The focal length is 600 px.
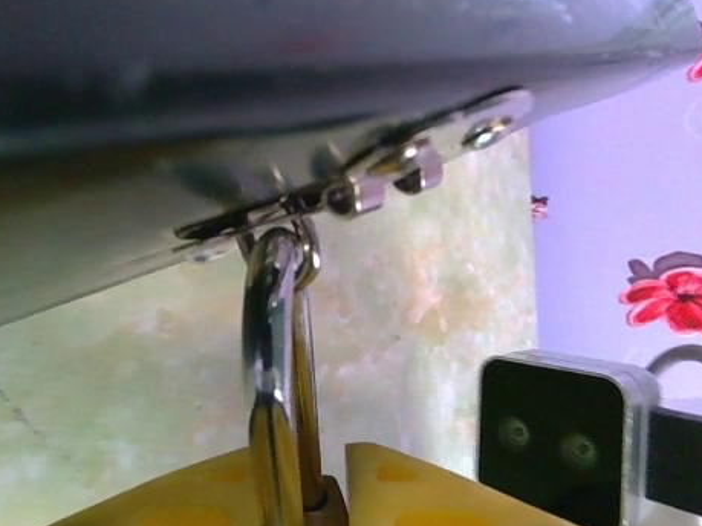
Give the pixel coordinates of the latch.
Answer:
(349, 196)

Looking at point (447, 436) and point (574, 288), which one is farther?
point (574, 288)

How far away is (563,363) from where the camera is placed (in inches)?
6.64

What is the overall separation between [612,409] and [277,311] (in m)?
0.120

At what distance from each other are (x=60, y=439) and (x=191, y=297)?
0.208ft

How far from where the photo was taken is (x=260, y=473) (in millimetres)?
66

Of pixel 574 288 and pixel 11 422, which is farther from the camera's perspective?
pixel 574 288

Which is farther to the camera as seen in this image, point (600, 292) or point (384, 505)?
point (600, 292)

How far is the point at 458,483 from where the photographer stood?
78 mm

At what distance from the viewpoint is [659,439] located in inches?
6.24

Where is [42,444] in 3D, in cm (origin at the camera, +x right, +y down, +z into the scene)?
(-7.9, 4.7, 14.9)

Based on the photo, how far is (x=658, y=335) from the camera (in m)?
0.645

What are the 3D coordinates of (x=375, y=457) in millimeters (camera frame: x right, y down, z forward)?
(3, 27, 84)

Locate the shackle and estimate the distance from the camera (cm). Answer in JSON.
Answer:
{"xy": [273, 326], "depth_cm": 6.7}

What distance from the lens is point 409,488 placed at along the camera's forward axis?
7.6 cm

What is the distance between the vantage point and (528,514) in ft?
0.232

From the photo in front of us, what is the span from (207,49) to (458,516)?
0.058 m

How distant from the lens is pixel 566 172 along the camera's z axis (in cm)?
72.4

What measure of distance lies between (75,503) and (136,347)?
4.5cm
